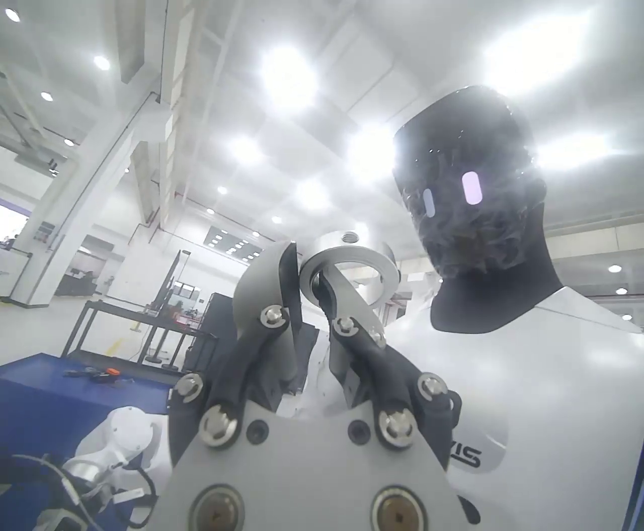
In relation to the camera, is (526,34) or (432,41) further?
(432,41)

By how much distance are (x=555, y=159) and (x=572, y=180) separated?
1.644ft

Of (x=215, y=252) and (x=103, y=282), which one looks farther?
(x=215, y=252)

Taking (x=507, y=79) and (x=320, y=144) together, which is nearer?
(x=507, y=79)

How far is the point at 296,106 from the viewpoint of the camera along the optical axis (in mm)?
4635

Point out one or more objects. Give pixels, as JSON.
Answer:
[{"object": "silver metal ring", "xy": [349, 269]}]

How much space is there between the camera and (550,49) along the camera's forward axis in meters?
2.258

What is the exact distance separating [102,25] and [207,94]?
6.561 feet

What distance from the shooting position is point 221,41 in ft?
13.512

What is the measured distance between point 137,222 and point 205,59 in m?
4.663

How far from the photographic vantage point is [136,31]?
13.154 ft

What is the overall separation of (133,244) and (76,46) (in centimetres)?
434.5

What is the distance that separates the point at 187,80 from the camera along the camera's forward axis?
4821 millimetres

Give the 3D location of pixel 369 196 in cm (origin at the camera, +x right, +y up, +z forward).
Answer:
(137.6, 166.7, 584.5)

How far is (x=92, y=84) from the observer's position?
462.1cm

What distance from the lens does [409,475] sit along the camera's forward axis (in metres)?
0.051

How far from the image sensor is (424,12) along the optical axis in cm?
267.0

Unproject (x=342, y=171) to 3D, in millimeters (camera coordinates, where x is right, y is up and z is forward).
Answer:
(683, 2151, 5481)
